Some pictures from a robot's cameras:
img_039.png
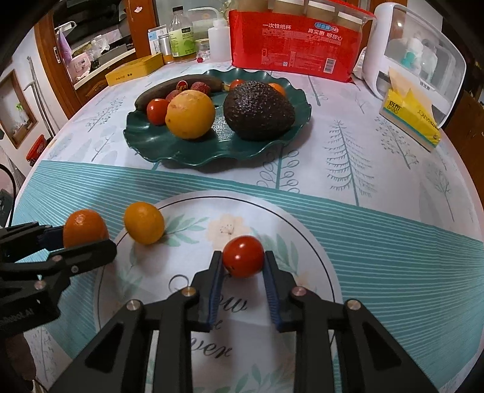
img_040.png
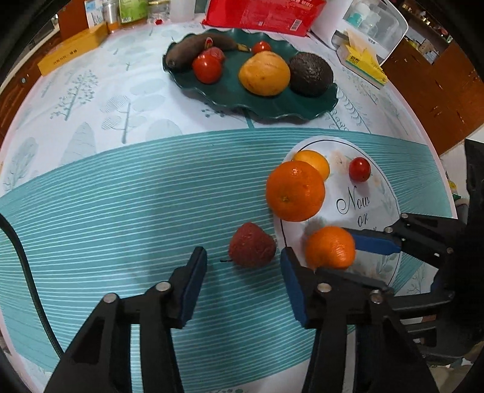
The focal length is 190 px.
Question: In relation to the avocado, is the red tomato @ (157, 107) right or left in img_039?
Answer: Left.

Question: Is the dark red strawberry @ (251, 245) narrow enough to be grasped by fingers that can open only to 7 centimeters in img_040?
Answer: Yep.

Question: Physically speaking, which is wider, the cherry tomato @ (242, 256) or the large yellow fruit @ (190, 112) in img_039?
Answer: The large yellow fruit.

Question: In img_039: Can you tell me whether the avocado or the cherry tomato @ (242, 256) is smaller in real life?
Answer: The cherry tomato.

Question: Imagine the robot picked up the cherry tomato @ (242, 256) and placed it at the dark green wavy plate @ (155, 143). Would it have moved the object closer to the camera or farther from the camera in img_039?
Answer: Farther.

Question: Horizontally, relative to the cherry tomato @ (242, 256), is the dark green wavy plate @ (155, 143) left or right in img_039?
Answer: Left.

